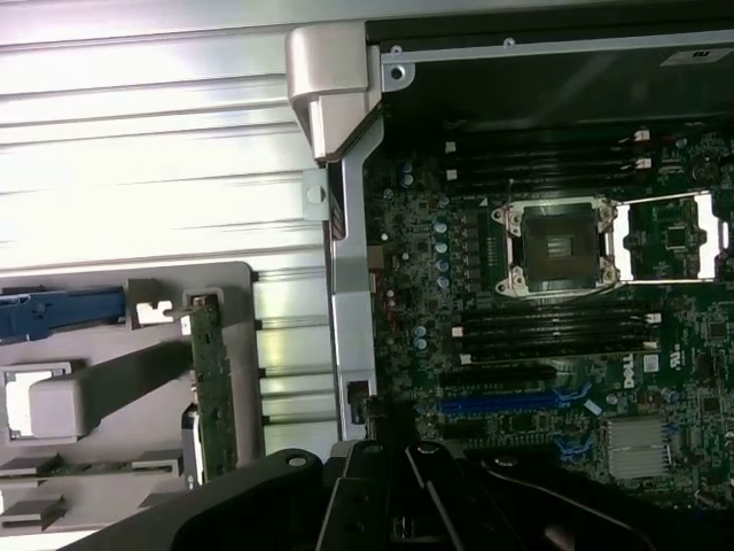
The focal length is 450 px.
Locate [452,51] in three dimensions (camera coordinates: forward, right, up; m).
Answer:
(0.197, 0.038, 0.101)

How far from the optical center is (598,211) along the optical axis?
1.132ft

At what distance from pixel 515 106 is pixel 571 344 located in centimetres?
18.3

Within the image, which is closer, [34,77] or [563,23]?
[563,23]

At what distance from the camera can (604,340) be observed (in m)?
0.348

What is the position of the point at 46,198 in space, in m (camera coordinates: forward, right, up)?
(0.373, -0.267, 0.069)

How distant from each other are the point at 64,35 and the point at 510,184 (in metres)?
0.382

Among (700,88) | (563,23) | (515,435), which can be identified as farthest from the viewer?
(515,435)

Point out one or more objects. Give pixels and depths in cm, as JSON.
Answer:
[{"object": "green gpu", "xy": [215, 389], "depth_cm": 31.6}]

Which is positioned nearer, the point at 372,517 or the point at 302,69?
the point at 372,517

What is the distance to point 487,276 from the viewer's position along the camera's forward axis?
34.9 cm

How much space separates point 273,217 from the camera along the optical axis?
36.9 cm

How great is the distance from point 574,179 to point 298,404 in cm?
28.3

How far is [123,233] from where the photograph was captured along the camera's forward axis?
1.222 feet

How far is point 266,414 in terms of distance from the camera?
0.376 meters

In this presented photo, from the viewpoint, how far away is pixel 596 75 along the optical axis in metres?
0.252

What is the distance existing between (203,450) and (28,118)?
311 millimetres

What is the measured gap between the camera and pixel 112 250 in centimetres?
37.3
